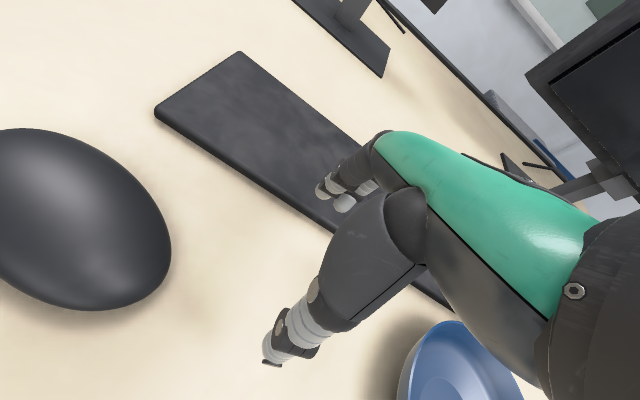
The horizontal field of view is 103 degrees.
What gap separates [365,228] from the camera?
99mm

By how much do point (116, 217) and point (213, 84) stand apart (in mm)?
212

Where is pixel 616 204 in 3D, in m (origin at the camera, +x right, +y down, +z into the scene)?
(2.390, 0.036, 2.049)

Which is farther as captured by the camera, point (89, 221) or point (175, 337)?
point (175, 337)

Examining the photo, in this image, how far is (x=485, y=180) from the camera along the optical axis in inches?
3.18

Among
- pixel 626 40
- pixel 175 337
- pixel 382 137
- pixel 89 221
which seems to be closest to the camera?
pixel 382 137

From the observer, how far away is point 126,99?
0.914ft

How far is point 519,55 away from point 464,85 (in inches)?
67.81

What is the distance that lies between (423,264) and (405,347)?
11.35 inches

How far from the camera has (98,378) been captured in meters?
0.177

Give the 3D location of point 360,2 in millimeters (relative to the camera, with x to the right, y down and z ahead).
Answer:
(101, -490, 631)

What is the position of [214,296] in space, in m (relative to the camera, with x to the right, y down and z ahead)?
(-0.099, 0.090, 0.238)

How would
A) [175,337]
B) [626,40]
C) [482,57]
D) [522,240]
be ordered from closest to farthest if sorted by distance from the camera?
[522,240] < [175,337] < [626,40] < [482,57]

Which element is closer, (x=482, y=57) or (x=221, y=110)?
(x=221, y=110)

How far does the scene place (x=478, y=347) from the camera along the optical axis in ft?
1.133

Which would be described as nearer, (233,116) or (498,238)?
(498,238)

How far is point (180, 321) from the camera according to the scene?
0.216 meters

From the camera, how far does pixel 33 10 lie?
268 millimetres

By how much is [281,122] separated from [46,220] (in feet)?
0.872

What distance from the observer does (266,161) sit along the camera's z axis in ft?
1.050

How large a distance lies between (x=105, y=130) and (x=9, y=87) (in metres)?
0.075

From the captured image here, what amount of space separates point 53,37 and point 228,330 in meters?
0.351

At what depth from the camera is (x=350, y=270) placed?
4.06 inches
